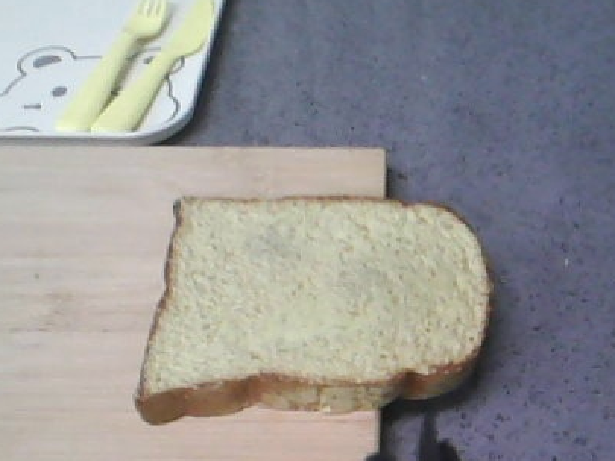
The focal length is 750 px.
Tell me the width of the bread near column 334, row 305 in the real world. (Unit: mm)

139mm

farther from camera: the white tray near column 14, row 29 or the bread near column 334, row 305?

the white tray

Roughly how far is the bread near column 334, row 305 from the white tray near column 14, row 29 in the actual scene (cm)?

35.2cm

